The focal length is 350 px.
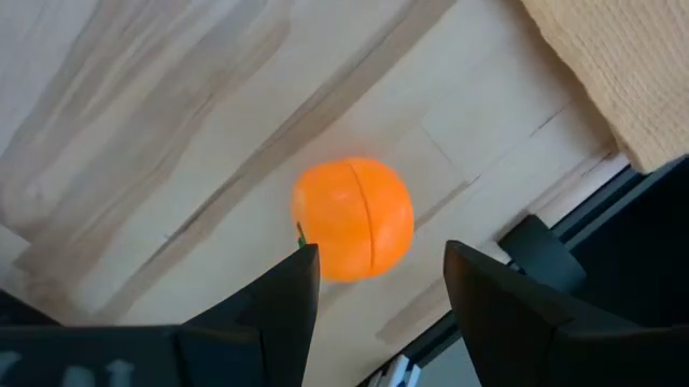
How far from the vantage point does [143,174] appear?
16.3 cm

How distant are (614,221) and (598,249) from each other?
0.018 metres

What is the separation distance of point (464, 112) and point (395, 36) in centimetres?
4.9

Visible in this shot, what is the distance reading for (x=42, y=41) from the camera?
0.141 metres

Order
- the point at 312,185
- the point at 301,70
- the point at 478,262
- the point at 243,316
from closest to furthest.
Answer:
the point at 243,316, the point at 478,262, the point at 312,185, the point at 301,70

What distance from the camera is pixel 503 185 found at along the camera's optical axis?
18.3cm

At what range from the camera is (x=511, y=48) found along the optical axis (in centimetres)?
16.0

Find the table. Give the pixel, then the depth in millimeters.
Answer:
[141, 141], 157 millimeters

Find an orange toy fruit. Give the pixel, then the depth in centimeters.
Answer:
(354, 218), 12.7 centimeters

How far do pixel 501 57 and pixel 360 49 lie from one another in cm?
6.6

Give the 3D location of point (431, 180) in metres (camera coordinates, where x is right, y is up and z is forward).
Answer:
(0.042, 0.009, 0.178)

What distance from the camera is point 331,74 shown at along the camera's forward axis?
15.6 centimetres

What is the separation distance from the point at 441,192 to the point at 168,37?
0.474 ft

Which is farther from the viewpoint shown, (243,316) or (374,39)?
(374,39)

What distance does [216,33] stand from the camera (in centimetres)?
14.6

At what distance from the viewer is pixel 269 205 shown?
174 mm

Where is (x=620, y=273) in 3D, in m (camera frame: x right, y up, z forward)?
(0.166, -0.046, 0.210)

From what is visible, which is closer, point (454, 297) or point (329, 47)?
point (454, 297)

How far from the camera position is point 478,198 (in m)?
0.184
